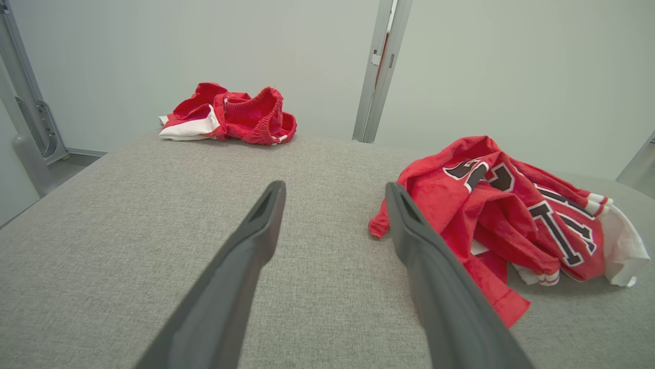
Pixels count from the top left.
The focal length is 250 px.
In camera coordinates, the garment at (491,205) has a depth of 0.214 m.
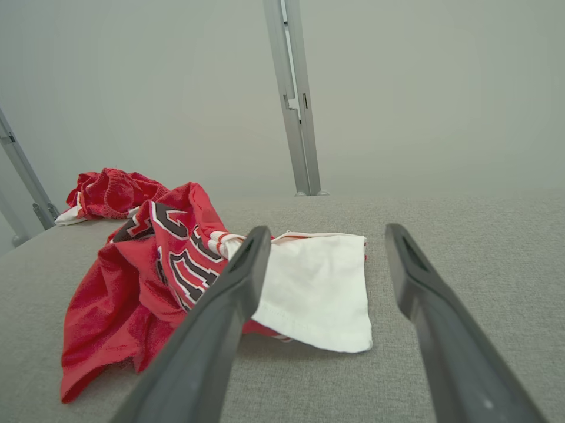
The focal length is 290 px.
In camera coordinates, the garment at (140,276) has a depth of 0.243 m.
